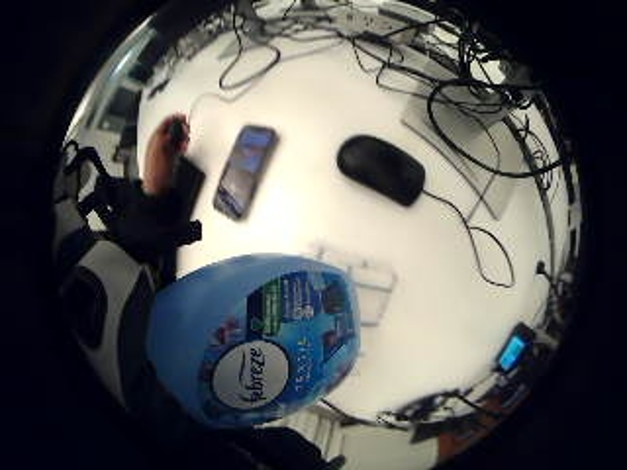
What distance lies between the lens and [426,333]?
6.70 inches

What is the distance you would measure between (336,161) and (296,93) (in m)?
0.149

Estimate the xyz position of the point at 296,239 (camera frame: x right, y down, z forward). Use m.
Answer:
(-0.028, 0.018, 0.195)

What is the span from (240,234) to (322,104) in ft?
0.770

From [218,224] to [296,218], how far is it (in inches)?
5.31

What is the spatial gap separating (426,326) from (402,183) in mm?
223

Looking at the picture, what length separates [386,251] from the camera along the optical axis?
0.178m

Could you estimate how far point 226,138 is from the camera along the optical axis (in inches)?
8.23

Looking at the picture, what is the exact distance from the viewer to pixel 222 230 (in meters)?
0.211

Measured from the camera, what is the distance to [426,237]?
170 millimetres

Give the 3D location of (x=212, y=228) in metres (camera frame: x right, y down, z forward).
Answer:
(-0.176, 0.003, 0.214)

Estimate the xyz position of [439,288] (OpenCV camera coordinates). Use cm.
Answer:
(18.0, 9.3, 16.8)

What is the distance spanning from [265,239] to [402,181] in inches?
7.66

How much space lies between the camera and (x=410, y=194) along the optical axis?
159mm

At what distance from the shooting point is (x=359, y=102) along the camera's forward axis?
0.594 feet

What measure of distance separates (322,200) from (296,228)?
0.049 m

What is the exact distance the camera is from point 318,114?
0.609 ft

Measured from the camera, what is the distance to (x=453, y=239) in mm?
164
